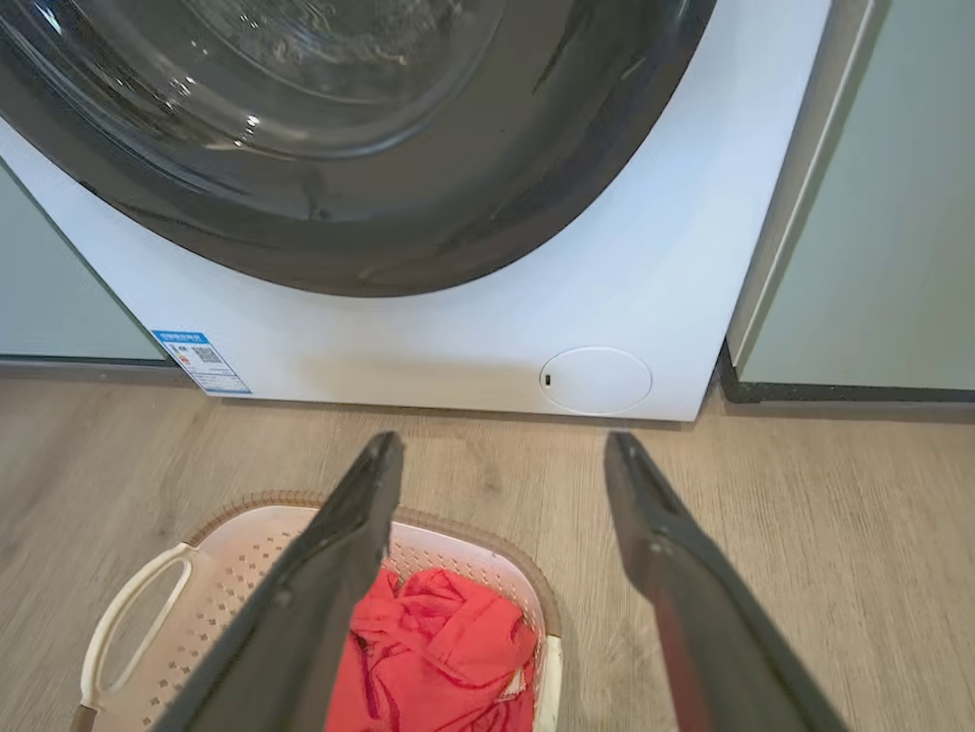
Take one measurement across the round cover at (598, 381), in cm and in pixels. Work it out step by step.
True span ≈ 10.9 cm
Edges: (542, 381), (651, 381)
Span in the image = 651 - 542 = 109 px
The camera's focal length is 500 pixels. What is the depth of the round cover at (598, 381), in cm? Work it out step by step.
Distance from the camera = focal length × true span / span in the image = 500 × 10.9 / 109 = 50.0 cm
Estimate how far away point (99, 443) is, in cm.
66.1
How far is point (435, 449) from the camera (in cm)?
59.3
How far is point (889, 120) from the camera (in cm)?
30.1
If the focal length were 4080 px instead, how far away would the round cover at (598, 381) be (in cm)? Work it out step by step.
Distance from the camera = focal length × true span / span in the image = 4080 × 10.9 / 109 = 408.0 cm
